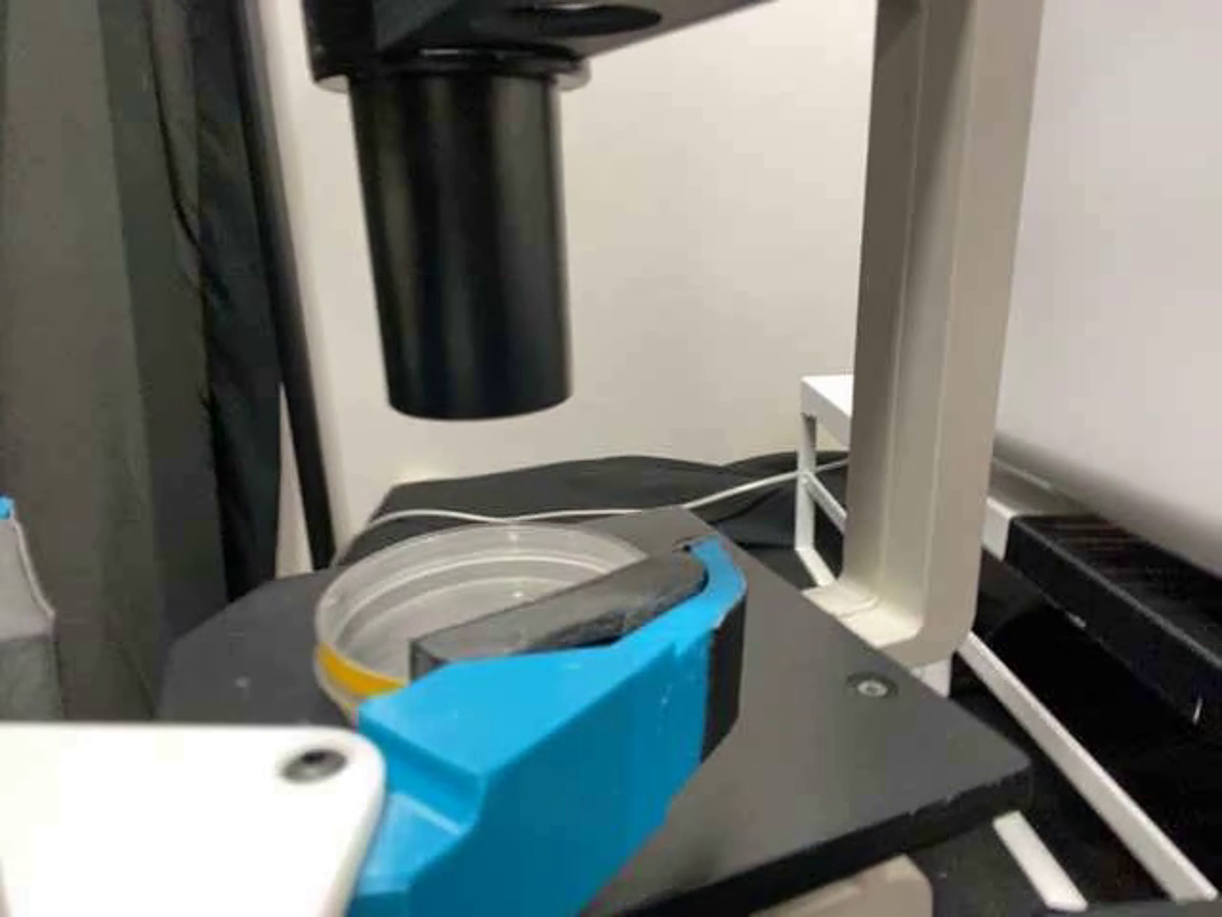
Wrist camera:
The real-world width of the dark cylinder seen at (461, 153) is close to 1.6 in.
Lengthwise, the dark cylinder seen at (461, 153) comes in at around 2.7 in.
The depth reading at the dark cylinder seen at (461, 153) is 6.7 in.
